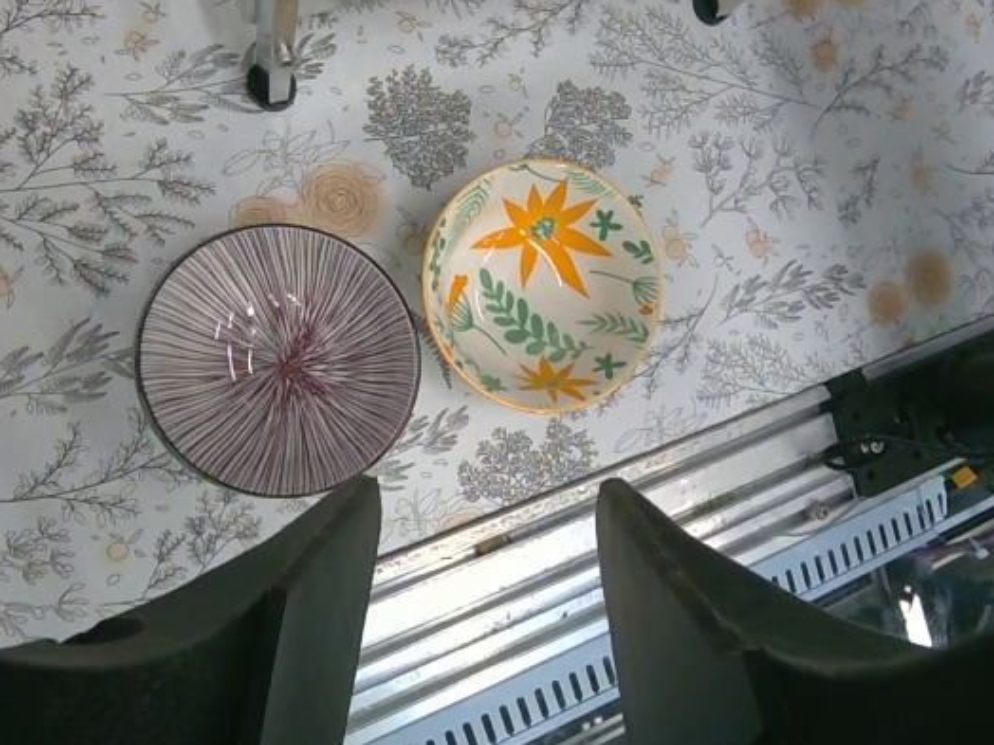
> How far is the yellow flower-painted bowl at (543, 273) from the end effector fingertips?
(1) 14 centimetres (2) 4 centimetres (3) 7 centimetres (4) 27 centimetres
4
> so is the purple striped bowl at (277, 345) left of the tool tip or what
(1) Yes (2) No
1
> Would moving the gripper 30 centimetres in its pointing direction leave it still before the purple striped bowl at (277, 345)?
(1) Yes (2) No
2
